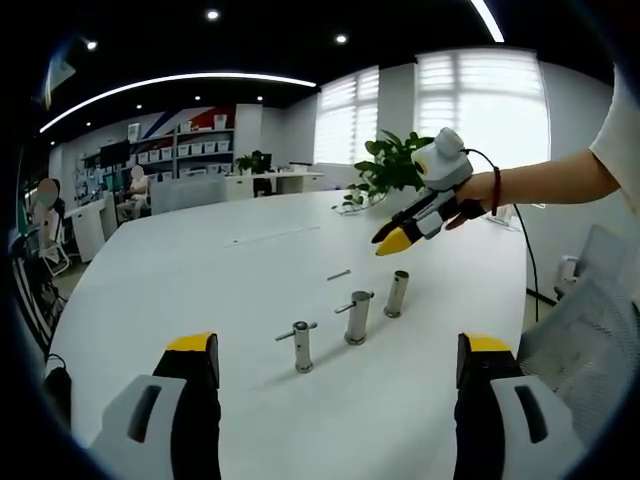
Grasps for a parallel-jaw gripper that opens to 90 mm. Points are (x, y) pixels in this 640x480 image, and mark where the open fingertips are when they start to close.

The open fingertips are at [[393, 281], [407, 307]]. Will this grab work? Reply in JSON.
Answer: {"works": true}

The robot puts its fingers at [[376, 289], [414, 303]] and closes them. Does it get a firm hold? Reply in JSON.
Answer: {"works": true}

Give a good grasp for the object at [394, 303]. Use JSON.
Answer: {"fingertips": [[373, 289], [420, 297]]}

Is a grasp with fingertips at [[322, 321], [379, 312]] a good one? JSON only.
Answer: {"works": true}

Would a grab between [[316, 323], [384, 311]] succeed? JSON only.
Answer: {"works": true}

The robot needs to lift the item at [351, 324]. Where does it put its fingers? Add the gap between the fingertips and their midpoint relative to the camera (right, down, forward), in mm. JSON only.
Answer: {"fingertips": [[331, 312], [383, 324]], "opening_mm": 59, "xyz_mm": [26, 82, 222]}

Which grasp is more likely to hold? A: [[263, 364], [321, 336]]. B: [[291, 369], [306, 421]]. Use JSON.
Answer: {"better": "A", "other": "misses"}

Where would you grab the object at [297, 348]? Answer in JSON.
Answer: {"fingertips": [[272, 337], [324, 363]]}

